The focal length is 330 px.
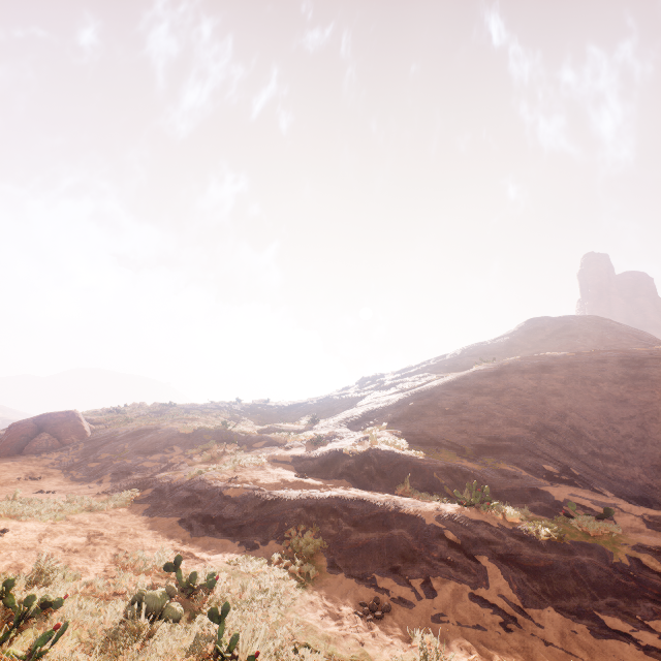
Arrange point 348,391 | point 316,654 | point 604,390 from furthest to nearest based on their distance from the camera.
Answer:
point 348,391, point 604,390, point 316,654

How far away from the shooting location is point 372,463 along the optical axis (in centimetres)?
1014

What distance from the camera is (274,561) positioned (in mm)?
5879

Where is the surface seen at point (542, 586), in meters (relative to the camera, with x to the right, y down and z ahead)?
(3.20, 3.85, 4.98)

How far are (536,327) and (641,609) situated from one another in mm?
31614

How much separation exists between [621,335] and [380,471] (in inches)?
1199

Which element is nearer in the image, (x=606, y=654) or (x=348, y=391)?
(x=606, y=654)

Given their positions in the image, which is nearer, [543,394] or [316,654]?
[316,654]

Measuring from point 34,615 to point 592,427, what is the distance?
15879mm

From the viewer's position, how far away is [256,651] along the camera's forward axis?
3215 mm

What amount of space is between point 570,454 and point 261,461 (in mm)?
10652

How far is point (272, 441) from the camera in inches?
619

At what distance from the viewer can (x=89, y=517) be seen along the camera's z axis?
8.33 metres

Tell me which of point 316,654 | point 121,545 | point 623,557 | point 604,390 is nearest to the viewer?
point 316,654

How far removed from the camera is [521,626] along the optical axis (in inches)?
170

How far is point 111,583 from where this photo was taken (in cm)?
461

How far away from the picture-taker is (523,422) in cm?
1274

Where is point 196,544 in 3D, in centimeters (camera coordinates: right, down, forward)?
(-279, 447, 689)

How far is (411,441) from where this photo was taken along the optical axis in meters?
12.2

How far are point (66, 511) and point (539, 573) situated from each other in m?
10.9

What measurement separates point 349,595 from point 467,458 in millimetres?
7257

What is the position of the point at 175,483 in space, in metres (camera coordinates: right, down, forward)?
(-4.92, 4.85, 10.45)

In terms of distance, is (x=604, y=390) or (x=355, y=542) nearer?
(x=355, y=542)
